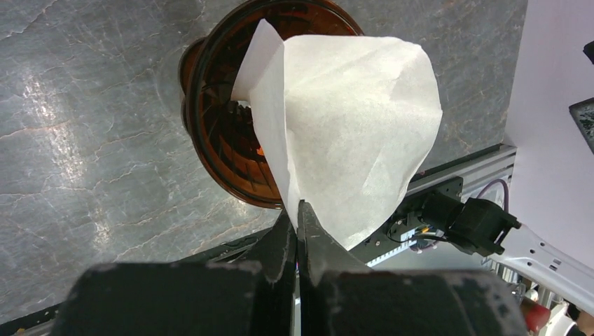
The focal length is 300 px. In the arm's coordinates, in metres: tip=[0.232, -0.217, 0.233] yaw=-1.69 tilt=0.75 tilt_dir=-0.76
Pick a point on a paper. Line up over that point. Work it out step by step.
Paper: pixel (339, 91)
Spot straight below the gripper: (199, 133)
Gap right in the image ≈ 0.017 m
Gap up in the image ≈ 0.054 m
Image right, in the arm's axes = (cos(yaw), sin(yaw)) = (cos(-1.69), sin(-1.69)) = (-0.119, -0.993)
Image up, in the arm's axes = (-sin(yaw), cos(yaw)) = (0.993, -0.119)
Move = gap right * image right + gap up * image up = 0.017 * (-0.119, -0.993) + 0.054 * (0.993, -0.119) = (0.052, -0.023) m
New position = tip + move = (0.232, -0.217) + (0.052, -0.023) = (0.284, -0.240) m
Length of the move = sqrt(0.052^2 + (-0.023)^2) = 0.057 m
Lined up to begin with (within 0.02 m)? 0.057 >= 0.02, so no
